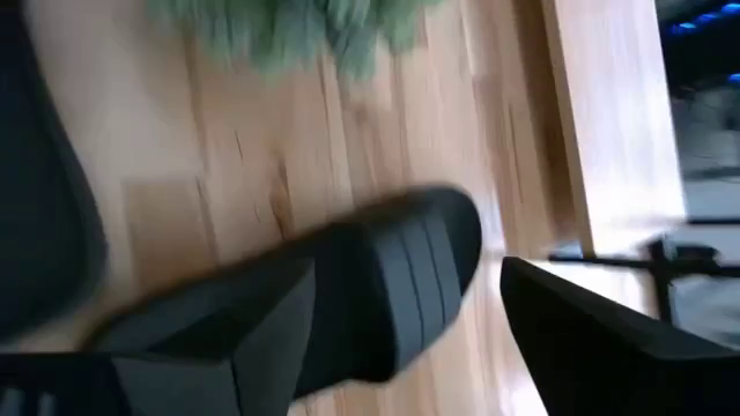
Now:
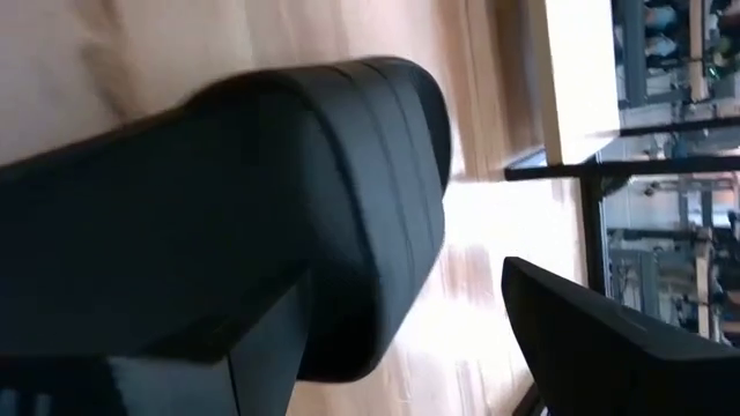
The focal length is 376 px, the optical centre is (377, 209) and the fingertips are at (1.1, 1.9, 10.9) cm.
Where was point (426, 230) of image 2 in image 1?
[440, 309]
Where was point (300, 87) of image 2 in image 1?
[365, 227]
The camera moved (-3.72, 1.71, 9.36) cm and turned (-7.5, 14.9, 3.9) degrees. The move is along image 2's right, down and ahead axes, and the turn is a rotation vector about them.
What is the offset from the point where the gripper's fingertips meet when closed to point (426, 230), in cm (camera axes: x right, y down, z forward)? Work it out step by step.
Same point in image 1: (440, 309)
Lens distortion: small
Corrected for the turn = (440, 309) rotated by (7.5, -14.9, -3.9) degrees = (346, 256)
Parallax in x = 346 − 426 = -80 px
Pixels from centre = 346 − 377 = -31 px
Depth = (focal length × move right − pixels from centre × move ahead) ÷ parallax = (376 × (-3.72) − (-31) × 9.36) ÷ (-80) = (-1398.72 − (-290.16)) ÷ (-80) = -1108.56 ÷ (-80) = 13.9 cm
Right of the camera = (x − centre x) × depth ÷ focal length = (426 − 377) × 13.9 ÷ 376 = 1.8 cm
Down from the camera = (y − centre y) × depth ÷ focal length = (230 − 209) × 13.9 ÷ 376 = 0.8 cm
Offset = (right, down, depth) − fingertips = (1.8, 0.8, 13.9) − (1.1, 1.9, 10.9) = (0.7, -1.1, 3.0) cm
Between the fingers? no
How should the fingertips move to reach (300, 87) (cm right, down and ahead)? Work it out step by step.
Same point in image 1: (365, 227)
Lens distortion: small
Corrected for the turn = (365, 227) rotated by (7.5, -14.9, -3.9) degrees = (263, 181)
Parallax in y = 181 − 87 = 94 px
Pixels from centre = 181 − 209 = -28 px
Depth = (focal length × move down − pixels from centre × move ahead) ÷ parallax = (376 × 1.71 − (-28) × 9.36) ÷ 94 = (642.96 − (-262.08)) ÷ 94 = 905.04 ÷ 94 = 9.6 cm
Right of the camera = (x − centre x) × depth ÷ focal length = (300 − 377) × 9.6 ÷ 376 = -2.0 cm
Down from the camera = (y − centre y) × depth ÷ focal length = (87 − 209) × 9.6 ÷ 376 = -3.1 cm
Offset = (right, down, depth) − fingertips = (-2.0, -3.1, 9.6) − (1.1, 1.9, 10.9) = (-3.1, -5.0, -1.3) cm
Between the fingers? no
